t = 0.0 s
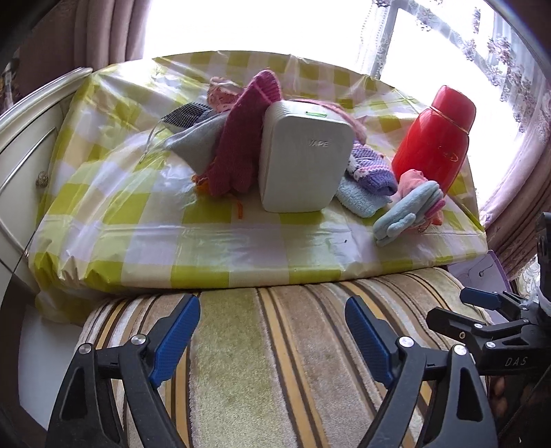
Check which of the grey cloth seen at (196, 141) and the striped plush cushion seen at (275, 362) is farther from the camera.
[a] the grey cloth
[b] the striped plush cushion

a

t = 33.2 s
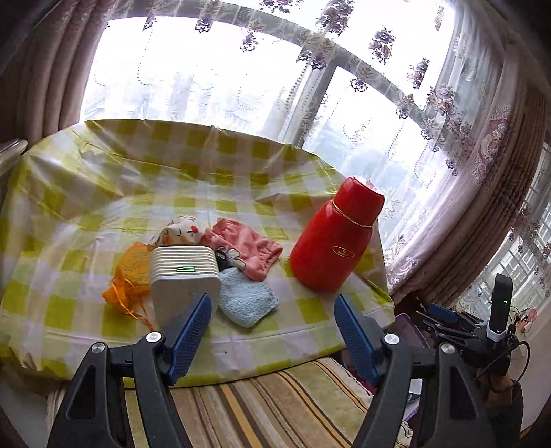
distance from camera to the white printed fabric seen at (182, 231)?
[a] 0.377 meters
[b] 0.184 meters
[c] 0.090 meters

a

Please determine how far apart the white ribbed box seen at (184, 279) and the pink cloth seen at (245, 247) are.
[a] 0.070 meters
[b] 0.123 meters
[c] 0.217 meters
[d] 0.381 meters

c

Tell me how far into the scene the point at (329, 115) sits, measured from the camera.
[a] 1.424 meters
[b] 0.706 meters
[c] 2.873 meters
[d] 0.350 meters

b

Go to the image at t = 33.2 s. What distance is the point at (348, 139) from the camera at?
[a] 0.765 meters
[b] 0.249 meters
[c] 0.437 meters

a

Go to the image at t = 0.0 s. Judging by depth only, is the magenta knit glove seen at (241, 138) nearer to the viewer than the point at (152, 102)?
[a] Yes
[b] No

a

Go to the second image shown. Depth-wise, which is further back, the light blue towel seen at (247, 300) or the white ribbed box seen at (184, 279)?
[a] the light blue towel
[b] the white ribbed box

a

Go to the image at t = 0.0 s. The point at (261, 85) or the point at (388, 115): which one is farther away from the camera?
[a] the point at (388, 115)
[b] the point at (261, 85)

a

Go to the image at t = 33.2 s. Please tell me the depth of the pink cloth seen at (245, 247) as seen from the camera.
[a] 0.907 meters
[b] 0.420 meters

b

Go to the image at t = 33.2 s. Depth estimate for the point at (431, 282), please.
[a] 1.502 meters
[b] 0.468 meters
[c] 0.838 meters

a

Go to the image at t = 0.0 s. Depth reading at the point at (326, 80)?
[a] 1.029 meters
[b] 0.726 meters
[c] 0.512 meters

c

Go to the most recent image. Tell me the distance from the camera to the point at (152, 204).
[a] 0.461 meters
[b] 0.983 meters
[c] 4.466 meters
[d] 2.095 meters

a

